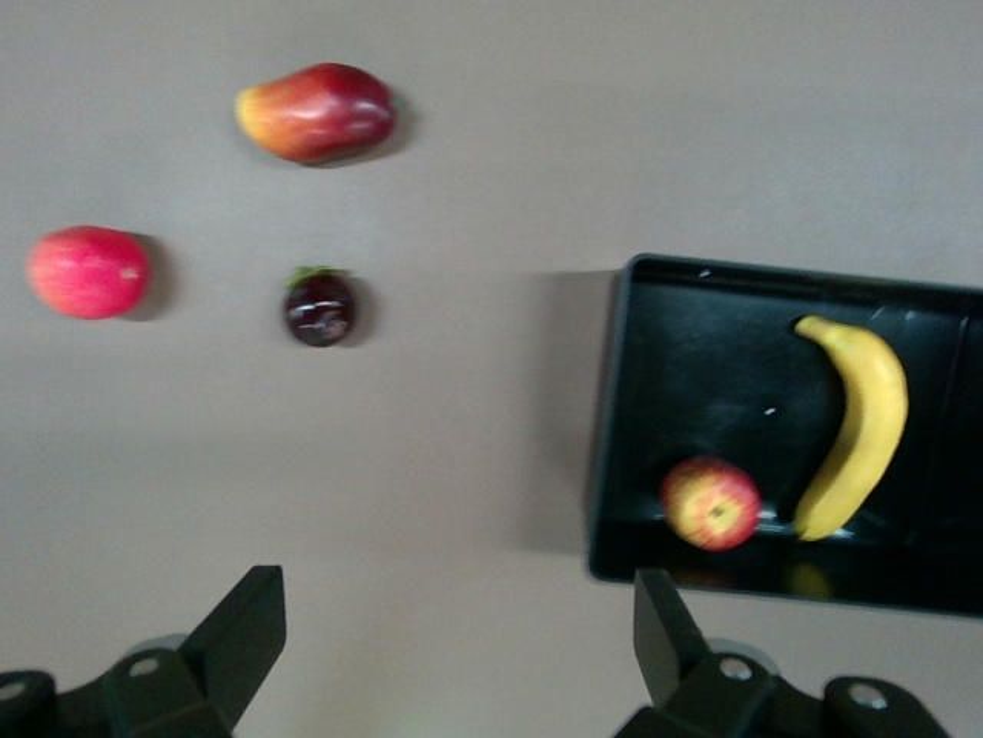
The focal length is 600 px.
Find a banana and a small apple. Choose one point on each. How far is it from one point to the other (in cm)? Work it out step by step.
Banana: pixel (871, 372), depth: about 47.1 cm
Small apple: pixel (711, 500), depth: about 46.6 cm
Gap across the image: about 16.4 cm
Depth gap = 47.1 - 46.6 = 0.5 cm
Straight-line distance = sqrt(gap across the image^2 + depth gap^2) = sqrt(16.4^2 + 0.5^2) = 16.4 cm
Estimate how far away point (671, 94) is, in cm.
47.6
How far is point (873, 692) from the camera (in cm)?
9.5
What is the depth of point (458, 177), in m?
0.493
